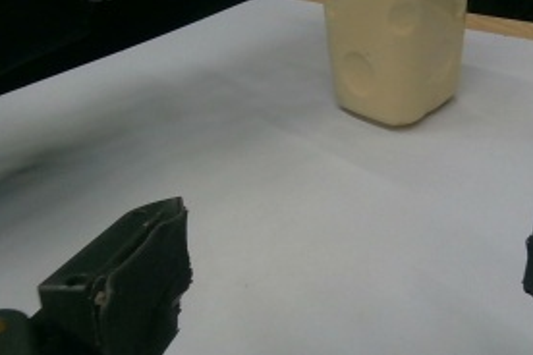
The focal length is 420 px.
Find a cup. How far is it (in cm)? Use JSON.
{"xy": [394, 12], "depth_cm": 25.8}
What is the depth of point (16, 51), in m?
0.285
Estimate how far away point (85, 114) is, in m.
0.419
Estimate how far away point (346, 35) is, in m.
0.293
